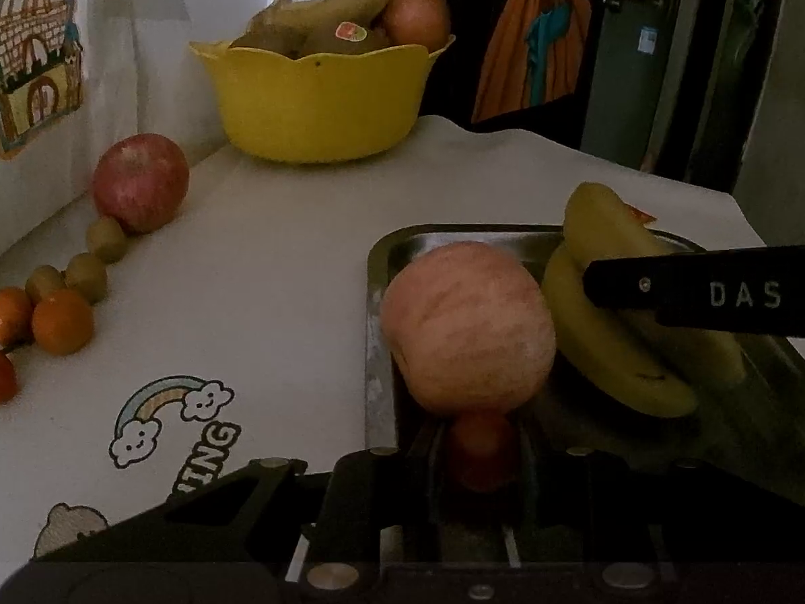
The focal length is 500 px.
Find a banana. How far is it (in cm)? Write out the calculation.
Pixel: (601, 349)
Opposite edges: (579, 370), (626, 329)
Size in pixels = √((626 − 579)² + (370 − 329)²) = 62 px
Real size ≈ 2.7 cm
Distance = focal length × real size / size in pixels = 500 × 2.7 / 62 = 21.8 cm
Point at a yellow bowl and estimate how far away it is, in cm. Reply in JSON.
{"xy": [324, 105], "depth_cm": 32.8}
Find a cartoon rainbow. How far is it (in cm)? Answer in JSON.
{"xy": [163, 391], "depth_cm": 18.3}
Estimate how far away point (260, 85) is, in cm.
30.7
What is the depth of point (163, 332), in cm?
21.1
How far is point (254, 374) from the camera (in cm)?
20.1
